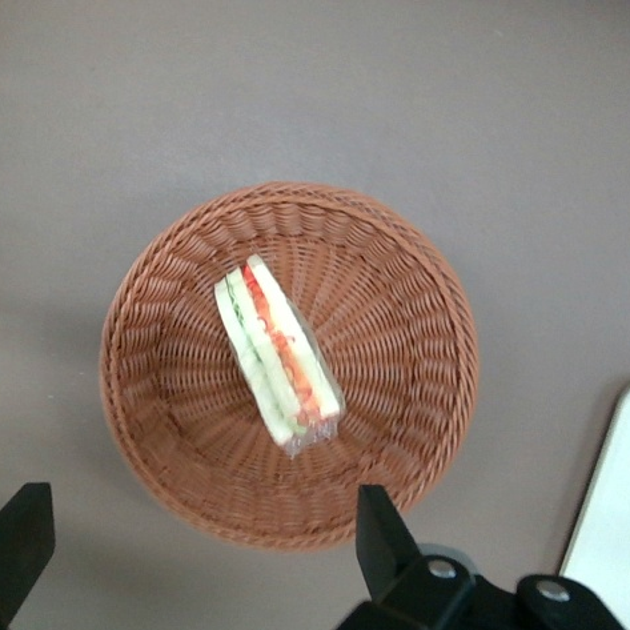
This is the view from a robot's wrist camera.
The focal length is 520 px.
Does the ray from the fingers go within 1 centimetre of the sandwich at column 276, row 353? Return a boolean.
False
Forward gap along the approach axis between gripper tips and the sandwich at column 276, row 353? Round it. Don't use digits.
Nineteen centimetres
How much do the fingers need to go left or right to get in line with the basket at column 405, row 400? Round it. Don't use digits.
Right: fifteen centimetres
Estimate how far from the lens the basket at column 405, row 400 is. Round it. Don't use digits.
Forty-four centimetres
